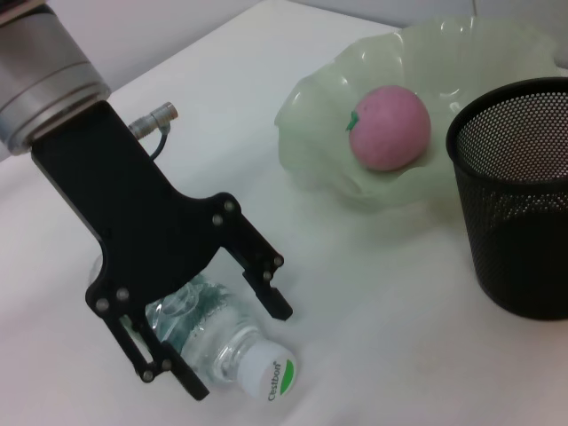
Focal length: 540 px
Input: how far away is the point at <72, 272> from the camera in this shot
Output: About 489 mm
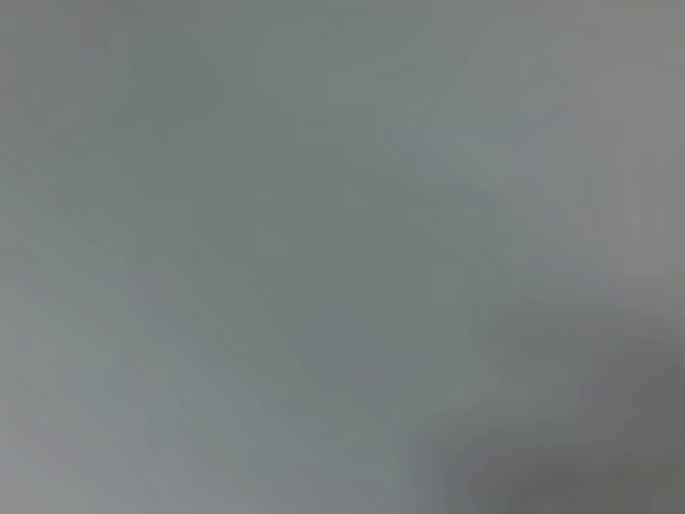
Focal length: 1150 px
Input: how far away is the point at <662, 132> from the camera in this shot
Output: About 201 mm
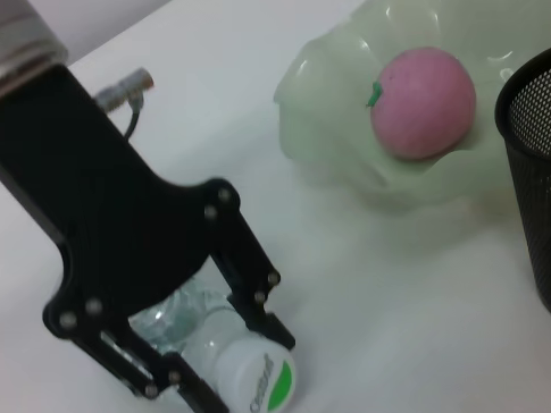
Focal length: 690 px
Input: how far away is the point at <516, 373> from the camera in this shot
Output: About 296 mm
